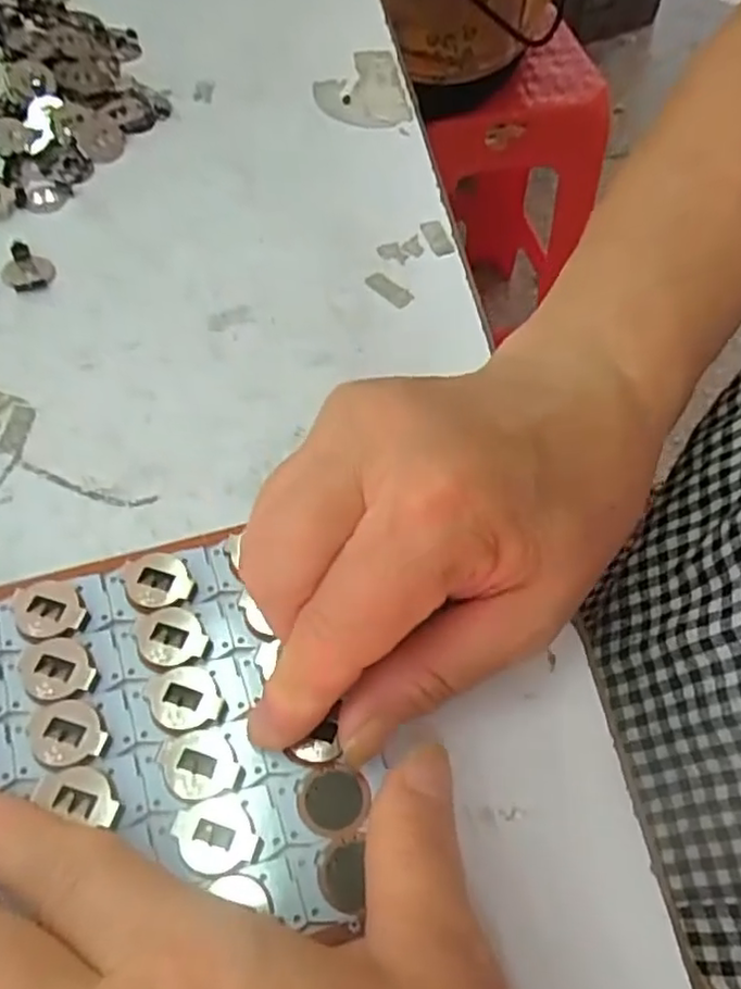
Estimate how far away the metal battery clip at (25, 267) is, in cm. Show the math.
Edge pixels: (10, 248), (54, 278)
True size ≈ 2.0 cm
Size in the image = sqrt((54 - 10)^2 + (278 - 248)^2) = 53 px
Focal length ≈ 700 px
Depth = focal length * true size / size in the image = 700 * 2.0 / 53 = 26.4 cm
